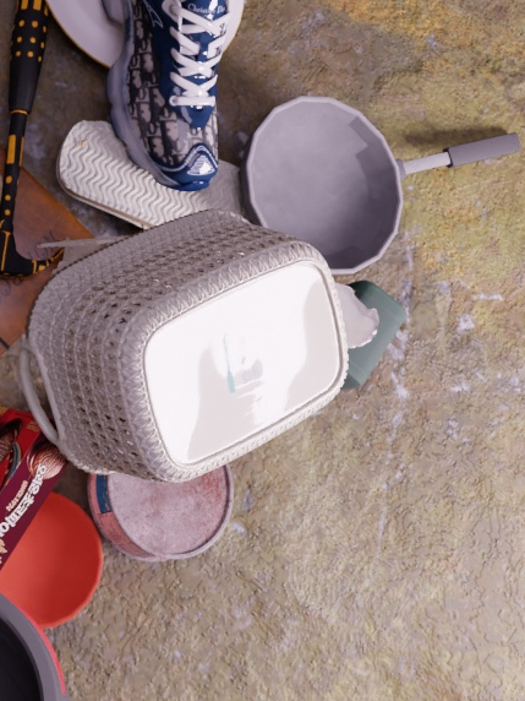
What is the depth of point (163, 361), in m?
0.815
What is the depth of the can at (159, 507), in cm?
103.2
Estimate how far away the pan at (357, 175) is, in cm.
113.6
